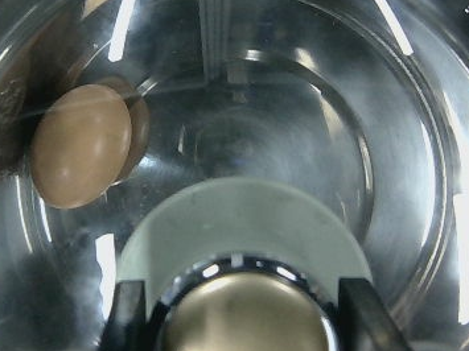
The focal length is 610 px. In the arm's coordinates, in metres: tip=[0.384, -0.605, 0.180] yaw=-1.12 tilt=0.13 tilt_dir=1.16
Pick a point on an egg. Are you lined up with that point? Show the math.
Egg: pixel (82, 137)
Where the gripper would land: (240, 313)
Offset right in the image ≈ -0.071 m
Offset up in the image ≈ 0.038 m
Image right, in the arm's axes = (cos(yaw), sin(yaw)) = (cos(-1.12), sin(-1.12)) = (0.436, -0.900)
Image up, in the arm's axes = (-sin(yaw), cos(yaw)) = (0.900, 0.436)
Move = offset right × image right + offset up × image up = -0.071 × (0.436, -0.900) + 0.038 × (0.900, 0.436) = (0.003, 0.080) m
New position = tip + move = (0.384, -0.605) + (0.003, 0.080) = (0.387, -0.525) m
Distance to move = √(0.003² + 0.080²) = 0.080 m
Lined up (within 0.02 m)? 0.080 ≥ 0.02, so no
